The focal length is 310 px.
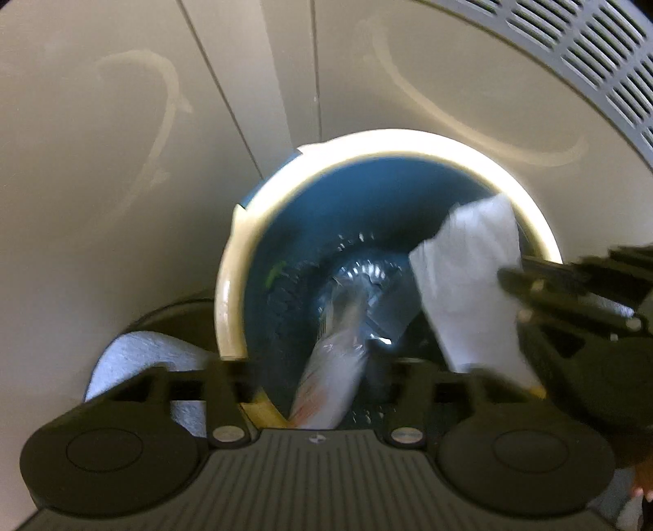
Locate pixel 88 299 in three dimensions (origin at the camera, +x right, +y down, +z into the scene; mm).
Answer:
(-163, 19, 168)

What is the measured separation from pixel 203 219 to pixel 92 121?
17.2cm

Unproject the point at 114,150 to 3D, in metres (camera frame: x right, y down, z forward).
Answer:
(-0.122, -0.072, 0.139)

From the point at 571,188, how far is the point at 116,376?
38.8 centimetres

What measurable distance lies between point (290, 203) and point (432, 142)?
13.1 centimetres

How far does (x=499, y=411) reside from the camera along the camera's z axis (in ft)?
0.201

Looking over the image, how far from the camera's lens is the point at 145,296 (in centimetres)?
24.0

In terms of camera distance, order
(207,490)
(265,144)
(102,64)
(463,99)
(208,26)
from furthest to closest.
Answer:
(265,144)
(463,99)
(208,26)
(102,64)
(207,490)

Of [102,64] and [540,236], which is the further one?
[540,236]

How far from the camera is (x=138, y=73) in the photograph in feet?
0.399

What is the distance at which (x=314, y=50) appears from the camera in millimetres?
205

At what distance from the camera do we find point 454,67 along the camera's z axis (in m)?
0.161

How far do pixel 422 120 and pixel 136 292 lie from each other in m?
0.290

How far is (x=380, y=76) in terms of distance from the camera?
0.207 meters

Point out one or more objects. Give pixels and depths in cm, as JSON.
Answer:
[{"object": "blue bin", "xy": [285, 228], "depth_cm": 26.7}]

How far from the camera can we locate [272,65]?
24.0cm

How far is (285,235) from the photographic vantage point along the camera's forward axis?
0.905 feet

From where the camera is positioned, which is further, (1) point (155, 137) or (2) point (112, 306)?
(2) point (112, 306)
